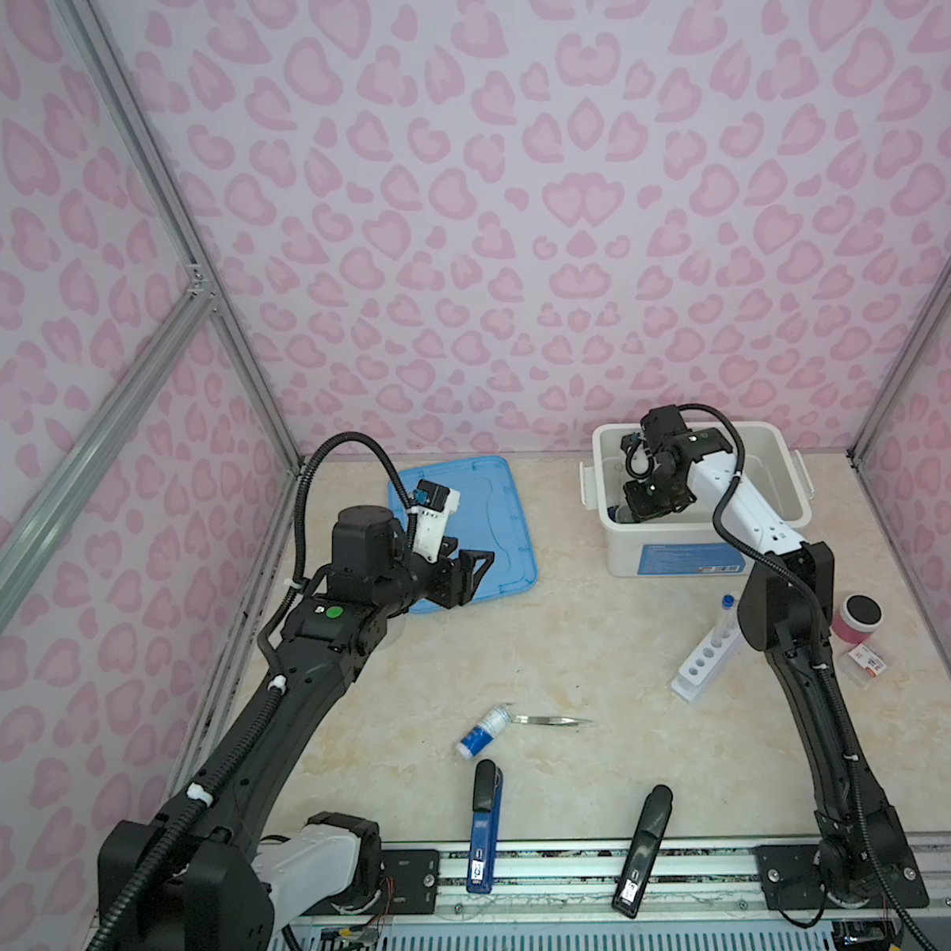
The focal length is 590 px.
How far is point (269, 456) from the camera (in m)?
1.194
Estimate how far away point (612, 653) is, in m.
0.947
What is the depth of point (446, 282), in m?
0.982
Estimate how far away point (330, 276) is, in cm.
96.8
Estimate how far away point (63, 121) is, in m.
0.691
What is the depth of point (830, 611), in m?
0.702
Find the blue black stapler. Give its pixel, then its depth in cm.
(487, 775), 78.5 cm
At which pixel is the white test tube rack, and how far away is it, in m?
(693, 675), 0.877 m
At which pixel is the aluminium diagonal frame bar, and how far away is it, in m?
(195, 303), 0.895 m
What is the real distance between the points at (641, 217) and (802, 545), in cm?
55.5
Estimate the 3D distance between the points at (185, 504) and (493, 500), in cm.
51.1
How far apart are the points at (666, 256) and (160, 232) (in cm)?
75.7
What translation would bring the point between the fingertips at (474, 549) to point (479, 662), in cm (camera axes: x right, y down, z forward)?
-0.8, 18.9, 14.0
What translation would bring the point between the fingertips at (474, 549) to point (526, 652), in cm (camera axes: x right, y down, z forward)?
6.6, 17.7, 15.5
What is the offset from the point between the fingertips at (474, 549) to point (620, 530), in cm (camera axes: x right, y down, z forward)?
21.3, -2.1, 12.0
